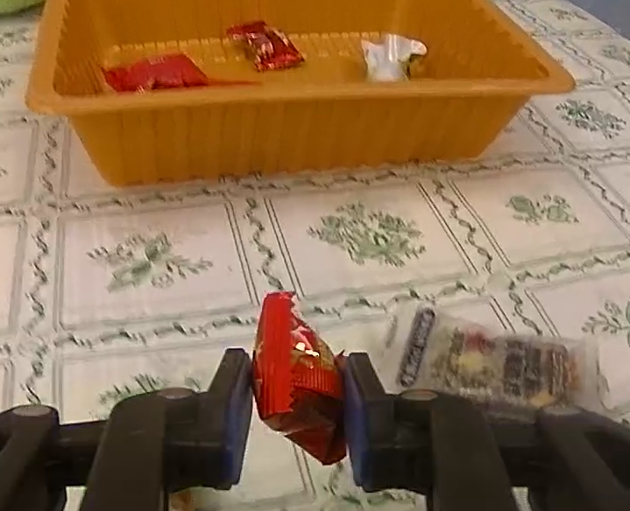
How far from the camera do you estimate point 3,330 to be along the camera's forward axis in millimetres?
244

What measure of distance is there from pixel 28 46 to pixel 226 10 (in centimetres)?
15.0

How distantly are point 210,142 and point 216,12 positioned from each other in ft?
0.567

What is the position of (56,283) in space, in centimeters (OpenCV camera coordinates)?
(-11.1, 1.3, 26.7)

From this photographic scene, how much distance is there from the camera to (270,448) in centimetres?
21.9

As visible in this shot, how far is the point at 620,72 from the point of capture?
481 millimetres

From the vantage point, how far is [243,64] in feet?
1.375

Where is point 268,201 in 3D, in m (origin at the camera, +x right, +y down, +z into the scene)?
(-0.023, -0.026, 0.320)

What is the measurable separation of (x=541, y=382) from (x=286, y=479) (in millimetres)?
95

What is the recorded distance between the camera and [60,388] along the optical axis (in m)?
0.227

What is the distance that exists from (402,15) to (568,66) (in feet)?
0.460

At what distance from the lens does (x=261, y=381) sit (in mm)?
137

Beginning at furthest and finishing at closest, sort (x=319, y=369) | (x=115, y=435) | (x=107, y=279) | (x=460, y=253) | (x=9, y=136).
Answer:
(x=9, y=136) → (x=460, y=253) → (x=107, y=279) → (x=319, y=369) → (x=115, y=435)

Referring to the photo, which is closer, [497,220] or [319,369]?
[319,369]

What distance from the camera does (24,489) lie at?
7.5 centimetres

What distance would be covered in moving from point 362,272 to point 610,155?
8.16 inches

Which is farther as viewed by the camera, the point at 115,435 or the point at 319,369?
the point at 319,369

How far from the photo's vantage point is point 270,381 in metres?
0.136

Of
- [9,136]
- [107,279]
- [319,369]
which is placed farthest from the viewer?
[9,136]

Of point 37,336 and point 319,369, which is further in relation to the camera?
point 37,336

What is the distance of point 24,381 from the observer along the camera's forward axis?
0.744ft

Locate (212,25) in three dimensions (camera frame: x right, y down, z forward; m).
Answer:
(-0.072, -0.161, 0.436)

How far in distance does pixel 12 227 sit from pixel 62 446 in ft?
0.760
